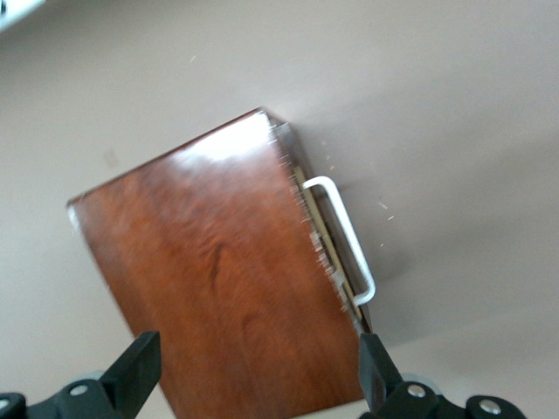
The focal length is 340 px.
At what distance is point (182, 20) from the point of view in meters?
0.535

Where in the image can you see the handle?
(350, 234)

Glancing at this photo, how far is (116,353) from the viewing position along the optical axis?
675 mm

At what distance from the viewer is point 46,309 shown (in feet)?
2.240

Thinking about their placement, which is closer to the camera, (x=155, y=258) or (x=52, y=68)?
(x=155, y=258)

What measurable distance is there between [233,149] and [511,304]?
505 millimetres

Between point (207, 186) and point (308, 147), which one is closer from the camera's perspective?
point (207, 186)

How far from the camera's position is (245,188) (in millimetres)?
355

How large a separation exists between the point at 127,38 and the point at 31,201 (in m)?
0.359

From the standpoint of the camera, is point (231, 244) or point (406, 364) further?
point (406, 364)

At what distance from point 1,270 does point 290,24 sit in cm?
72.9

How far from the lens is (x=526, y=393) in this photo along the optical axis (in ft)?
1.835

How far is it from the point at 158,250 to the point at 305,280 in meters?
0.170

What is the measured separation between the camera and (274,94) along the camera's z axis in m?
0.536

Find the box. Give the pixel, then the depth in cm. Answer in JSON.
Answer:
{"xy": [218, 287], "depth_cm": 38.1}

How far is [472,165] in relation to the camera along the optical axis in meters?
0.510

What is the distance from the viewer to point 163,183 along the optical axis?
0.369 meters

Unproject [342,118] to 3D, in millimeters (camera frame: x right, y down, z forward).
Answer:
(94, -148, 527)

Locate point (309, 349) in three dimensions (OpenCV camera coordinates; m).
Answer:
(0.031, 0.152, 0.377)
